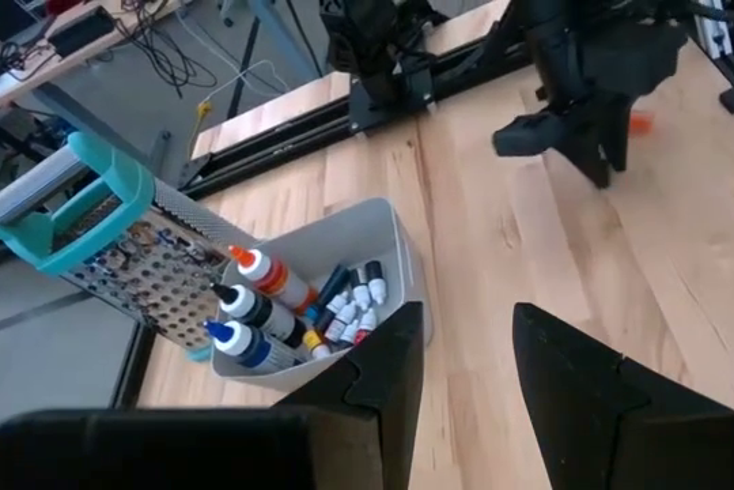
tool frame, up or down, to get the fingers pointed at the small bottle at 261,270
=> down
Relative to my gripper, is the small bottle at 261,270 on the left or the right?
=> left
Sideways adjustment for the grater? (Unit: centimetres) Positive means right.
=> -28.4
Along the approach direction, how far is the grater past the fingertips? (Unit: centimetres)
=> 27.9
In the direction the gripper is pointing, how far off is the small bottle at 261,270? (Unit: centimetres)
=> 29.0
